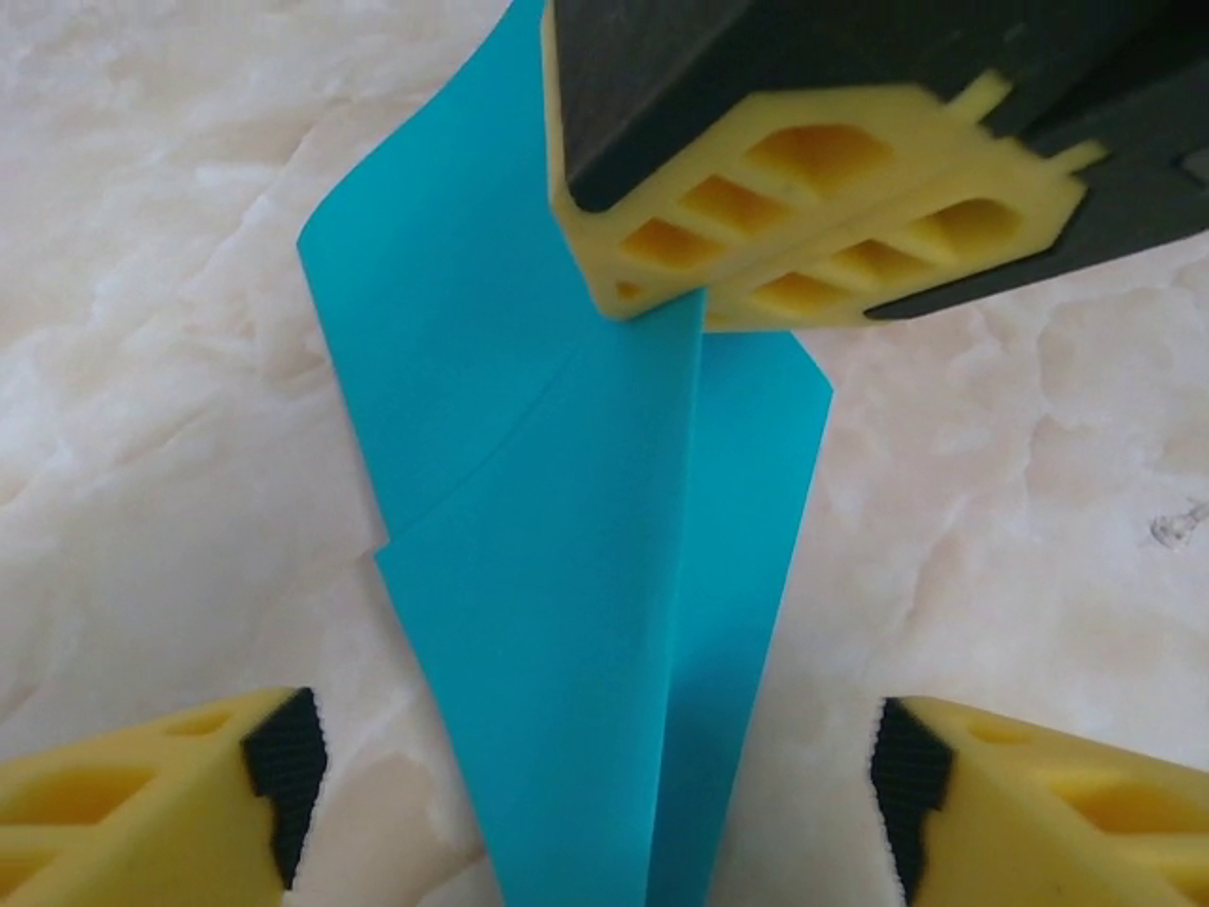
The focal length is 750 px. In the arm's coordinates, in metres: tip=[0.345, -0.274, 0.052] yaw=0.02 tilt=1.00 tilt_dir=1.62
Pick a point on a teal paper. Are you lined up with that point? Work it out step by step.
Teal paper: pixel (531, 613)
Going straight down, the gripper lands at: (603, 760)
Offset right in the picture ≈ -0.013 m
Offset up in the picture ≈ 0.024 m
Picture right, in the arm's axes = (cos(yaw), sin(yaw)) = (cos(0.02), sin(0.02)) = (1.000, 0.020)
Picture up, in the arm's axes = (-sin(yaw), cos(yaw)) = (-0.020, 1.000)
Move = offset right · picture right + offset up · picture up = -0.013 · (1.000, 0.020) + 0.024 · (-0.020, 1.000) = (-0.013, 0.024) m
New position = tip + move = (0.345, -0.274) + (-0.013, 0.024) = (0.332, -0.250) m
Length of the move = √((-0.013)² + 0.024²) = 0.027 m
Lined up (within 0.02 m)? 0.027 ≥ 0.02, so no
